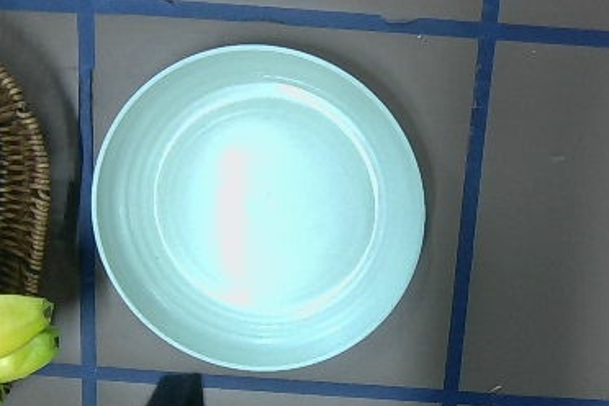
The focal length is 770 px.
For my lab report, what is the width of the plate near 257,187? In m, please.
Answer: approx. 0.197 m
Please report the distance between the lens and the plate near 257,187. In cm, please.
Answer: approx. 46.7 cm
